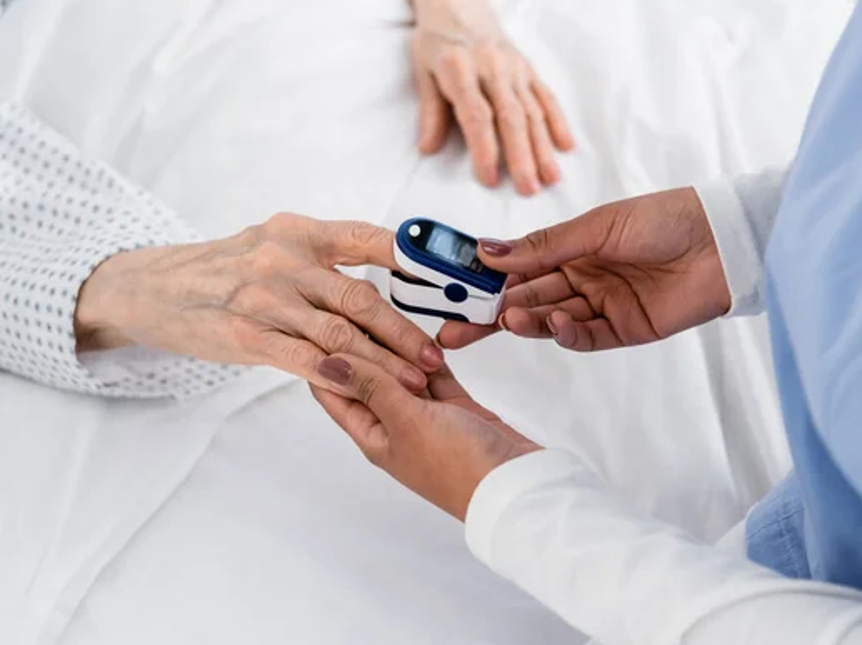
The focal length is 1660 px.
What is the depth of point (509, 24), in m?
1.04
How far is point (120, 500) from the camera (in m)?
0.81
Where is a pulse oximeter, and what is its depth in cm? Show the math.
Pixel: (444, 274)
Endpoints: (395, 239), (497, 314)
Size in the image = √((497 - 395)² + (314 - 239)²) = 127 px
True size ≈ 6.0 cm
Depth = focal length × true size / size in the image = 1660 × 6.0 / 127 = 78.4 cm
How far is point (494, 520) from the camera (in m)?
0.70
